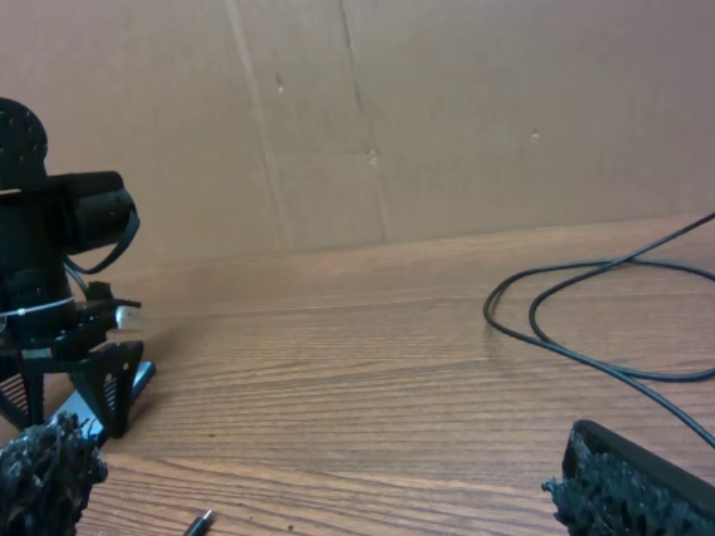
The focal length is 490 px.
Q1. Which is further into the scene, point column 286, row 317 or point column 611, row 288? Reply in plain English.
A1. Point column 286, row 317 is deeper.

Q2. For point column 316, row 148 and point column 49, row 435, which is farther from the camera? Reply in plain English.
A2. Point column 316, row 148, by depth.

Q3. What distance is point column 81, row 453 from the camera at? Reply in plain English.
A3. I'd estimate 8.7 cm.

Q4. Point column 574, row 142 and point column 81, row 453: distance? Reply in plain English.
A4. Close to 57.5 cm.

